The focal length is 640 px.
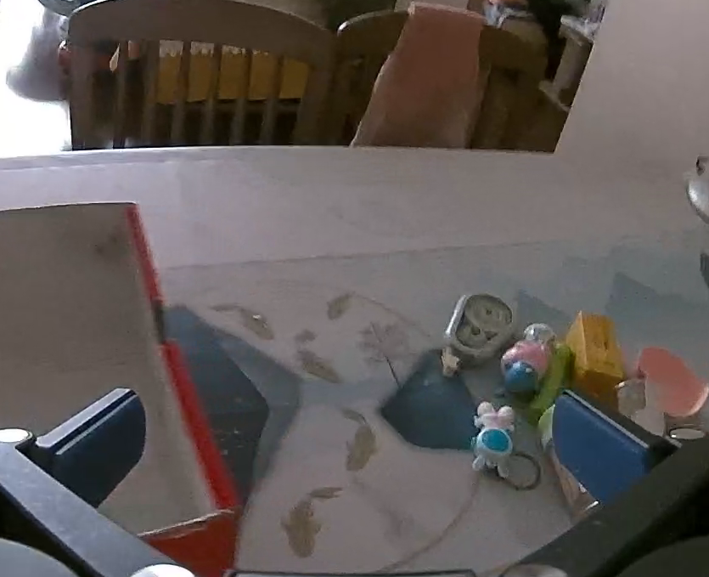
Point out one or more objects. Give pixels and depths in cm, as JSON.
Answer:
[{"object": "yellow block", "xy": [595, 357], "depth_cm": 45.4}, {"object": "silver clock-shaped trinket", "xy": [481, 327], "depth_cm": 48.3}, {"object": "pink disc", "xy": [676, 387], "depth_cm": 46.4}]

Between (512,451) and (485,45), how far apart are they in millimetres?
961

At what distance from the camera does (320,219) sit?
57.2cm

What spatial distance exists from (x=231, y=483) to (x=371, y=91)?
3.220ft

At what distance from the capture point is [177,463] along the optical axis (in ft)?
1.120

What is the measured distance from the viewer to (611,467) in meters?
0.104

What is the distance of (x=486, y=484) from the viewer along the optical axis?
15.29 inches

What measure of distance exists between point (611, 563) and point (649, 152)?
129.9 centimetres

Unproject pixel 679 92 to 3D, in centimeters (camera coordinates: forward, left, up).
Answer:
(109.0, -63.9, 37.4)

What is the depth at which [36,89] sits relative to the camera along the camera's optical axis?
2221 mm

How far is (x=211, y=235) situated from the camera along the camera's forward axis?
0.522m

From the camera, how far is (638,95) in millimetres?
1189

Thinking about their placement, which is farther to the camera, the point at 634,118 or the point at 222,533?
the point at 634,118

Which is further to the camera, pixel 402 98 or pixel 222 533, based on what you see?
pixel 402 98

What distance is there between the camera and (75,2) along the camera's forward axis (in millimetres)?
2090

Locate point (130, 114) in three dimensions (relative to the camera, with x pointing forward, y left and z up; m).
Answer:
(2.011, 0.761, 0.582)

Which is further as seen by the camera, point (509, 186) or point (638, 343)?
point (509, 186)

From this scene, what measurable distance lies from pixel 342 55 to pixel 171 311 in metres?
0.732
